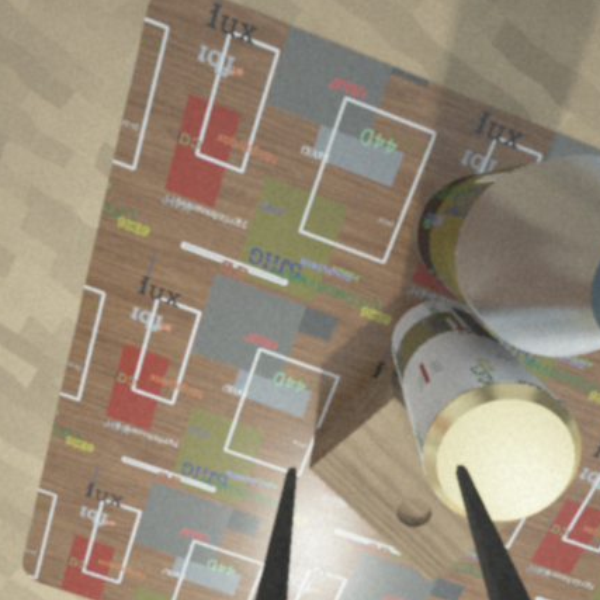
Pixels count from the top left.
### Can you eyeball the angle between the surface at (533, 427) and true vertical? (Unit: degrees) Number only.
90

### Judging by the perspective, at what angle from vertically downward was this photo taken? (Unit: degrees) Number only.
14

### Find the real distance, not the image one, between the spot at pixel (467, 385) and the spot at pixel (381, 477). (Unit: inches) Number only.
4.8

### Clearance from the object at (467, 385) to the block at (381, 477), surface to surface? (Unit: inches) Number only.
0.2

